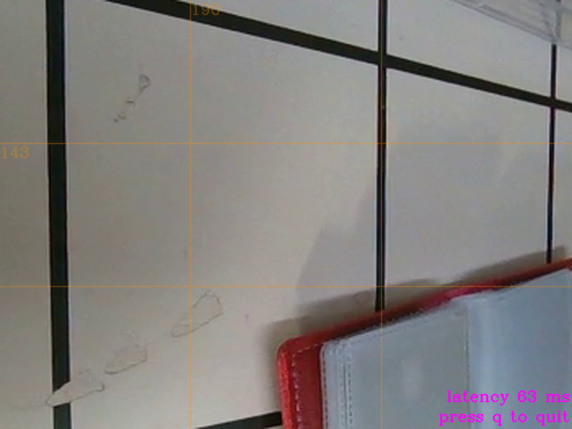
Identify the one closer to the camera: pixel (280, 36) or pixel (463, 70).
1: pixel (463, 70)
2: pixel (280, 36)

2

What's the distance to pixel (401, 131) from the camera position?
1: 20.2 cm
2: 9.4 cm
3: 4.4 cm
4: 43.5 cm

1

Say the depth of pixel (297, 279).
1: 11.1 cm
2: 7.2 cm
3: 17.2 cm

3

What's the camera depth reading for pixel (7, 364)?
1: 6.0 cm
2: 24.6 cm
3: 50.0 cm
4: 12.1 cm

4

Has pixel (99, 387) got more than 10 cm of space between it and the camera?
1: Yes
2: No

1

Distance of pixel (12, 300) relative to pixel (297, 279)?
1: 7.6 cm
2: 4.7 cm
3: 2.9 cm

1

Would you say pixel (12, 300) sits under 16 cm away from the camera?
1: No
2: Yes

2

